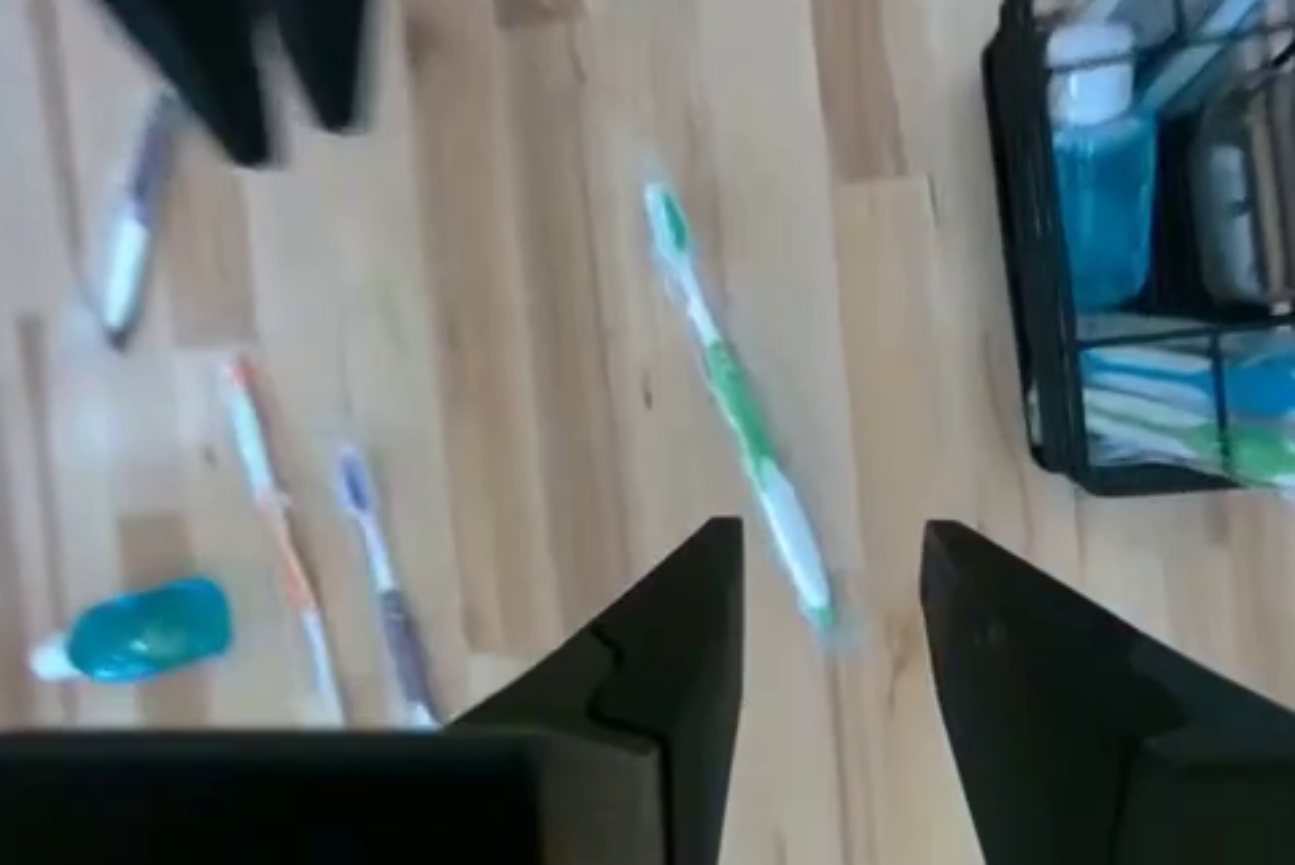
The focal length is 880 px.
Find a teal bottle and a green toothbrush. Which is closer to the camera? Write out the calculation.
Teal bottle: pixel (149, 631), depth ≈ 39.0 cm
Green toothbrush: pixel (671, 230), depth ≈ 34.1 cm
Compare the depths: 34.1 < 39.0
Answer: green toothbrush
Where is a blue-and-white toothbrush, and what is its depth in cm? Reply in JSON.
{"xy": [359, 499], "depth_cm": 38.5}
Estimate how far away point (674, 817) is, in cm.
6.2
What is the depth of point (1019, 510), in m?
0.328
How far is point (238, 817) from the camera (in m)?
0.036
